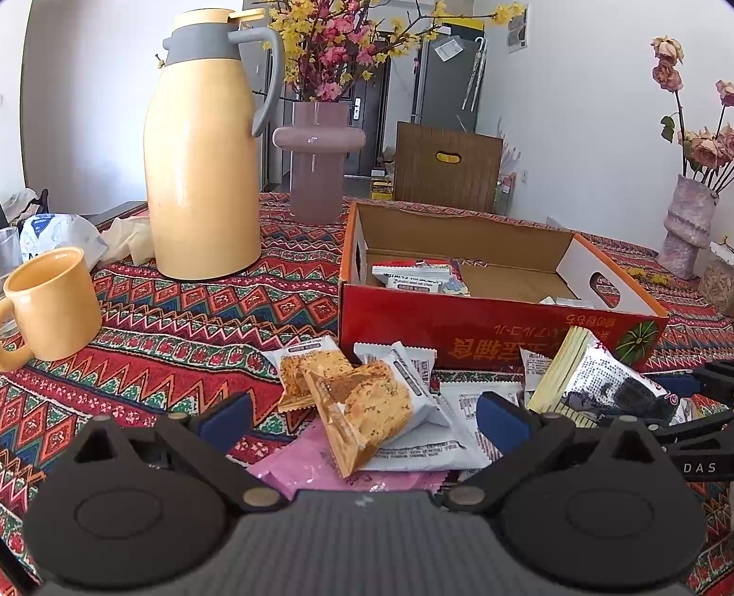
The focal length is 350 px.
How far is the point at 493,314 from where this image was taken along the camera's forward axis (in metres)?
0.249

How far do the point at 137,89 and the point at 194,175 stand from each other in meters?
2.975

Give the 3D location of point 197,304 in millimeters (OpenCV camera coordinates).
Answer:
(-172, 6, 328)

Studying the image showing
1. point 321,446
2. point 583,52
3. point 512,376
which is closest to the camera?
point 321,446

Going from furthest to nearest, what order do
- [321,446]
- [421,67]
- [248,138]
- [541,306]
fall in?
[421,67]
[248,138]
[541,306]
[321,446]

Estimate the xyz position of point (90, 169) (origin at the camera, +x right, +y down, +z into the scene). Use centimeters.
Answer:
(-261.3, -125.3, 239.2)

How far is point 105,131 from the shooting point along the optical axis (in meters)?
2.228

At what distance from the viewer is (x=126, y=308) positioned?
12.02 inches

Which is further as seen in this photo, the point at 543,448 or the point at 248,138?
the point at 248,138

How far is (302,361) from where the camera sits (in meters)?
0.252

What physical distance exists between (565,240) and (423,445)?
1.346ft

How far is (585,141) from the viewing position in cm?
121.4

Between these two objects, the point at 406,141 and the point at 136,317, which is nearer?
the point at 136,317

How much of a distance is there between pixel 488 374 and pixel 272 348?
18.2cm

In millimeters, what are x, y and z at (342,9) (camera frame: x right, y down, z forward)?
(-31, -376, 339)

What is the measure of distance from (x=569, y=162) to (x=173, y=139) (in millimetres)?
1640

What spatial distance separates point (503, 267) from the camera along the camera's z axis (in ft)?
1.560

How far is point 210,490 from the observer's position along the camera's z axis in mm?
56

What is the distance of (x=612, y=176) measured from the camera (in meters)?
1.056

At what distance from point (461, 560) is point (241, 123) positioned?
1.269 feet

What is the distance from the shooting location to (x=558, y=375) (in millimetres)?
213
